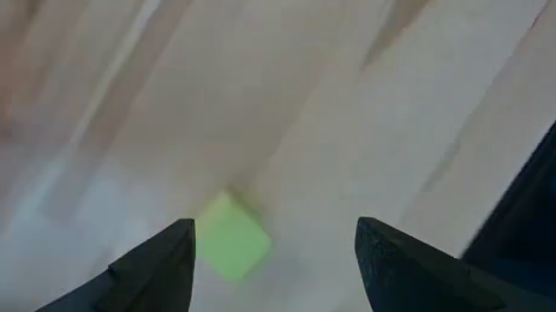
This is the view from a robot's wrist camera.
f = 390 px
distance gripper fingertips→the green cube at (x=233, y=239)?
11.1 cm
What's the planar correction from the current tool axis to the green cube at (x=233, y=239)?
left 1.7 cm / down 5.5 cm
